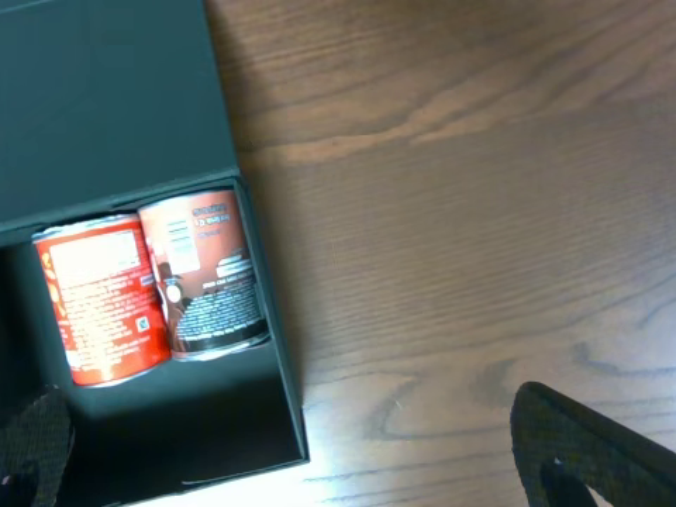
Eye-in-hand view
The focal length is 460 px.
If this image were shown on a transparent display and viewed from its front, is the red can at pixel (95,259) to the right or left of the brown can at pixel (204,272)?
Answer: Left.
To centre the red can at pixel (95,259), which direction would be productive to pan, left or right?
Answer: Left.
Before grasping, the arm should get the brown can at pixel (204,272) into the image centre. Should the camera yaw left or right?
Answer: Left.
